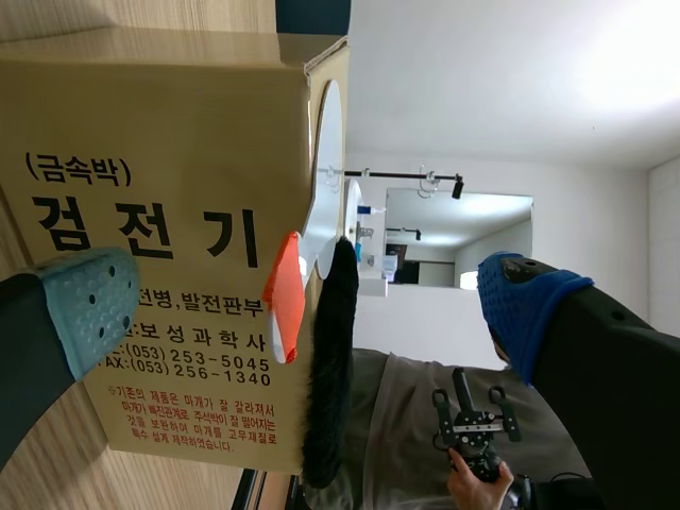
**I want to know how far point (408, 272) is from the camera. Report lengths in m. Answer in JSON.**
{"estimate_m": 2.68}

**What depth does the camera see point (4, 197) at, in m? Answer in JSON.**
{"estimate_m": 0.13}

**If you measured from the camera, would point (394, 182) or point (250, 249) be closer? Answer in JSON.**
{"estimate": "point (250, 249)"}

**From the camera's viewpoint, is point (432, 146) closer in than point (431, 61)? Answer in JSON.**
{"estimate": false}

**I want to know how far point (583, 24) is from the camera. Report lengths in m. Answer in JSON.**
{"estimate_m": 1.32}

